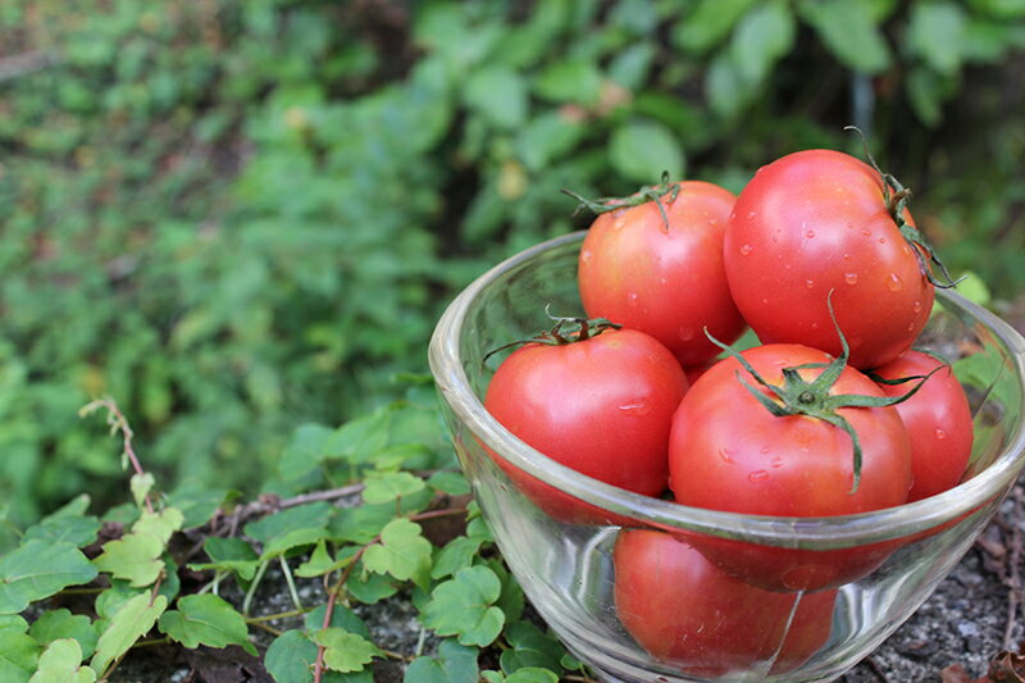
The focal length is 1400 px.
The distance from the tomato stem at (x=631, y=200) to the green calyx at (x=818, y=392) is 13.3 cm.
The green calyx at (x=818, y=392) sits 43.2 cm from the camera.
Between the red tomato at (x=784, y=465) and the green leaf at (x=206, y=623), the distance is 22.4 cm.
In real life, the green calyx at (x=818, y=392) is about 6.5 cm long.
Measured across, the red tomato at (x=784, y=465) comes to 7.6 cm.
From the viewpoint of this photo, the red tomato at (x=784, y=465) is 42.4 cm away.
